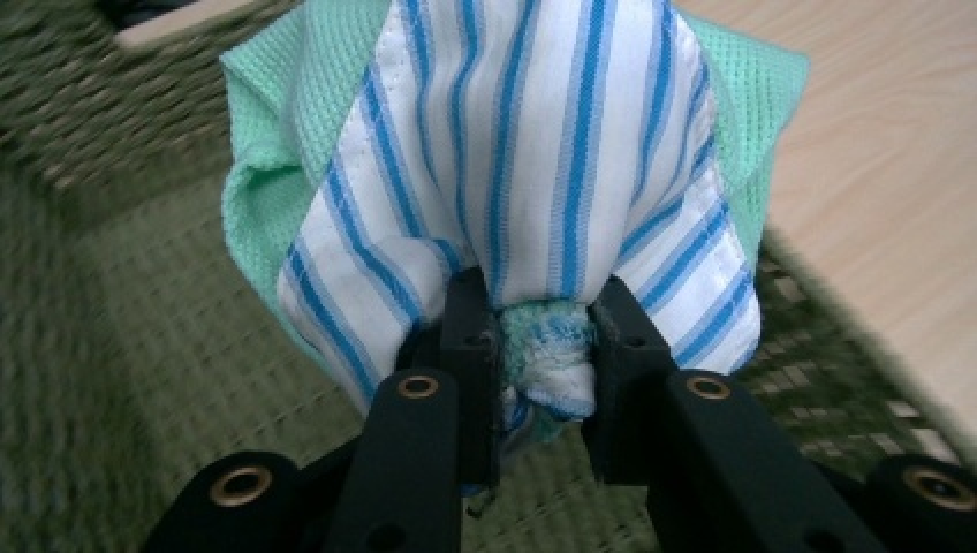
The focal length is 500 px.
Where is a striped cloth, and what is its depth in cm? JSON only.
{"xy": [524, 160], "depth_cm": 8.0}
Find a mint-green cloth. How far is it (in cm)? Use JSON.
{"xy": [314, 63], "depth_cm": 10.0}
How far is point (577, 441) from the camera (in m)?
0.247
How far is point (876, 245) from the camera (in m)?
0.289
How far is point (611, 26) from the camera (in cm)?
7.8
